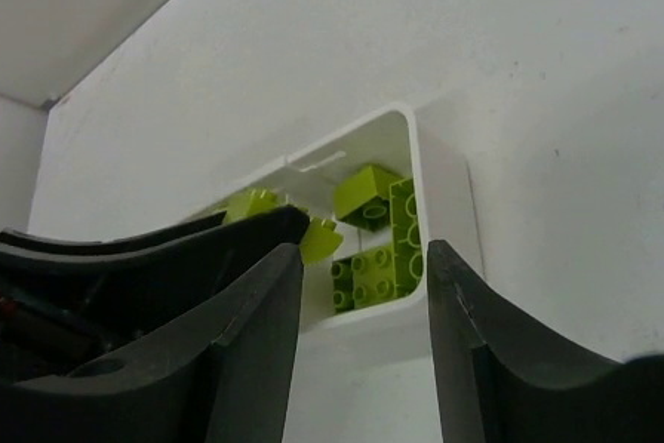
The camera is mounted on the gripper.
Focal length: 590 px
Operator: Find the distance between the yellow-green lego at (362, 197) and the camera. Answer in a sentence.
Robot: Measured from the camera, the yellow-green lego at (362, 197) is 0.314 m away.
Operator: I'd like to know the width of the yellow-green lego at (362, 197). Answer in a sentence.
Robot: Side to side, the width of the yellow-green lego at (362, 197) is about 0.031 m.
